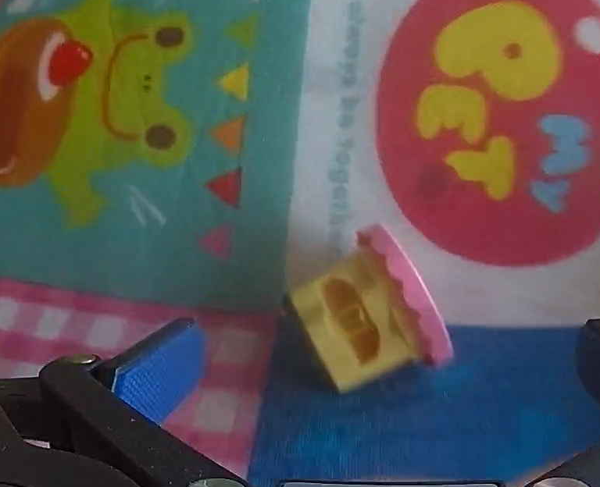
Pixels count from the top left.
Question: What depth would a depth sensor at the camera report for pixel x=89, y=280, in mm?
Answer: It's about 247 mm away.

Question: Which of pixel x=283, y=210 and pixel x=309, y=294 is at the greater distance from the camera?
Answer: It's pixel x=283, y=210.

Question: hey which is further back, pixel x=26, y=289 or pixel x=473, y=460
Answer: Pixel x=26, y=289, it's more distant.

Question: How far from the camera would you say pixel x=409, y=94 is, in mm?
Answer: Pixel x=409, y=94 sits about 233 mm away.

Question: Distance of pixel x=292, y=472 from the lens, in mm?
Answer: Close to 180 mm.

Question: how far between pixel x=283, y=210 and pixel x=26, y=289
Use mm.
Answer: It comes to 126 mm.

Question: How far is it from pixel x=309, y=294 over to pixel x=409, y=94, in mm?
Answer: Straight line: 98 mm.

